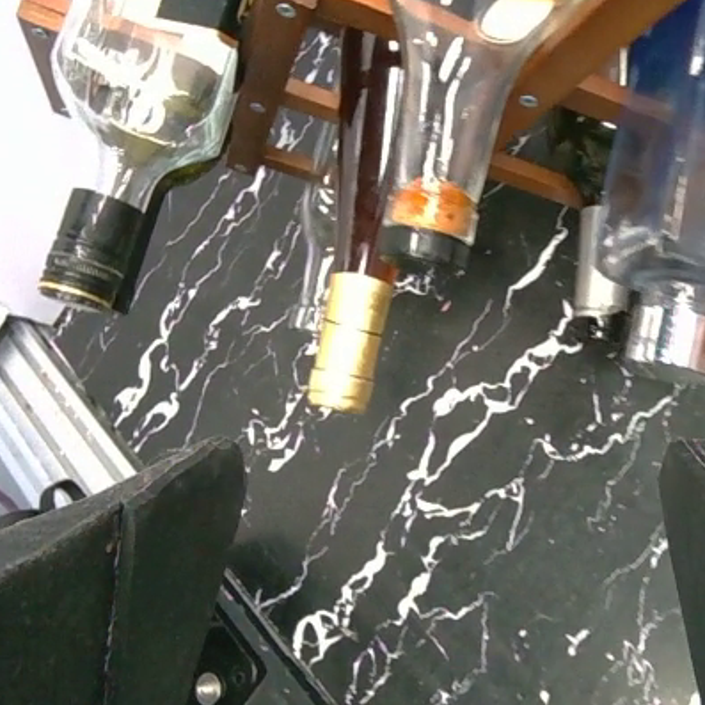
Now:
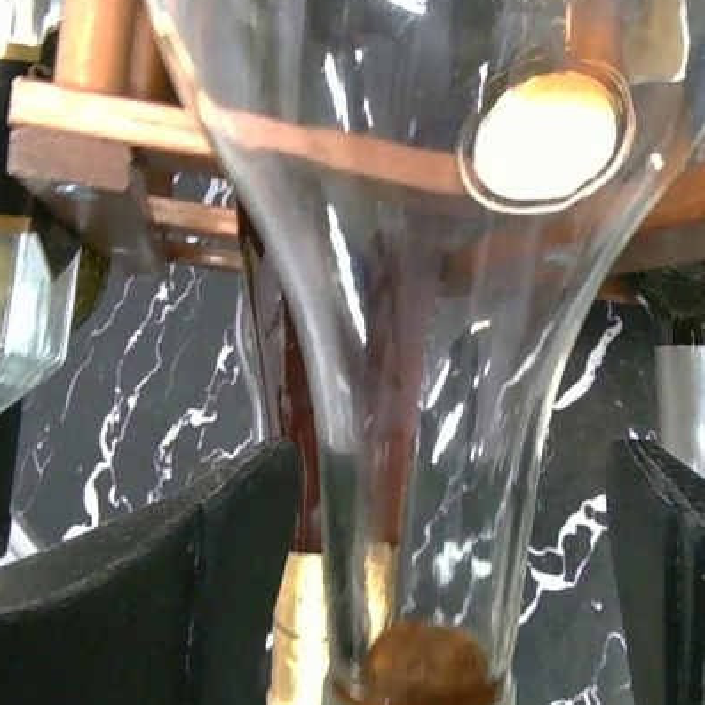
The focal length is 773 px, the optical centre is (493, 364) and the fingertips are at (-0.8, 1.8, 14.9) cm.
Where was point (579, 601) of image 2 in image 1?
[517, 419]
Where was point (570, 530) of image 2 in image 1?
[516, 370]
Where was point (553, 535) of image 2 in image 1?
[503, 374]
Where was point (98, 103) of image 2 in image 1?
out of view
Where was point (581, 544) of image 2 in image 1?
[523, 379]
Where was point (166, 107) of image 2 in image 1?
out of view
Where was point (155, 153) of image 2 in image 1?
out of view
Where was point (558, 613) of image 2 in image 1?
[501, 429]
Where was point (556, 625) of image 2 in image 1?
[498, 438]
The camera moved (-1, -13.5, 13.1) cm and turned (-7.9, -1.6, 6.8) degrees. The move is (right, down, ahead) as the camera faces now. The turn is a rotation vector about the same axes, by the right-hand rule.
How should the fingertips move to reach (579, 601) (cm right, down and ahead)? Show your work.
Same point in image 1: (517, 419)
Lens distortion: small
With the camera's turn undone = (517, 419) rotated by (7.9, 1.6, -6.8) degrees = (539, 308)
Shift in y = 308 − 601 = -293 px
Pixels from centre = 308 − 364 = -56 px
Depth = (focal length × move down − pixels from centre × move ahead) / shift = (773 × (-13.5) − (-56) × 13.1) / (-293) = (-10435.5 − (-733.6)) / (-293) = -9701.9 / (-293) = 33.1 cm
Right of the camera = (x − centre x) × depth / focal length = (579 − 493) × 33.1 / 773 = 3.7 cm
Down from the camera = (y − centre y) × depth / focal length = (601 − 364) × 33.1 / 773 = 10.1 cm
From the fingertips = (right, down, depth) − fingertips = (3.7, 10.1, 33.1) − (-0.8, 1.8, 14.9) = (4.5, 8.3, 18.2) cm
If I closed now, would that point be between the fingertips? no
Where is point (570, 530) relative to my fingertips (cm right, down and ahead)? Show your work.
Same point in image 1: (516, 370)
Lens distortion: small
With the camera's turn undone = (516, 370) rotated by (7.9, 1.6, -6.8) degrees = (532, 259)
Shift in y = 259 − 530 = -271 px
Pixels from centre = 259 − 364 = -105 px
Depth = (focal length × move down − pixels from centre × move ahead) / shift = (773 × (-13.5) − (-105) × 13.1) / (-271) = (-10435.5 − (-1375.5)) / (-271) = -9060 / (-271) = 33.4 cm
Right of the camera = (x − centre x) × depth / focal length = (570 − 493) × 33.4 / 773 = 3.3 cm
Down from the camera = (y − centre y) × depth / focal length = (530 − 364) × 33.4 / 773 = 7.2 cm
From the fingertips = (right, down, depth) − fingertips = (3.3, 7.2, 33.4) − (-0.8, 1.8, 14.9) = (4.1, 5.4, 18.5) cm
If I closed now, would that point be between the fingertips? no
